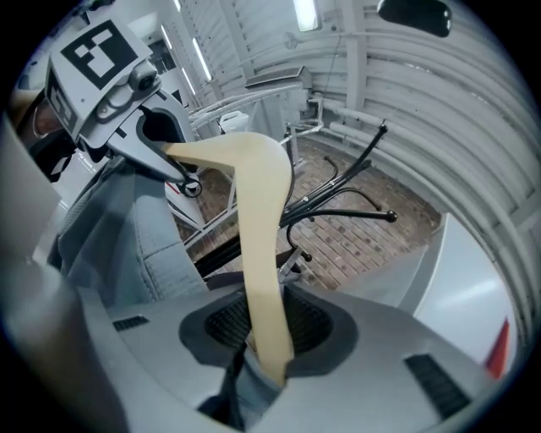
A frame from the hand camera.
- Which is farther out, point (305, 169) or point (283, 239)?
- Point (305, 169)
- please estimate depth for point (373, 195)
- Around 32.9 in
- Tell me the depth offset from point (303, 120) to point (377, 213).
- Around -45.5 in
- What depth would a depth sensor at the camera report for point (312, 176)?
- Around 41.9 in
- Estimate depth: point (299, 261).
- Around 28.1 in
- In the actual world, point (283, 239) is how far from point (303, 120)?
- Around 58.4 in
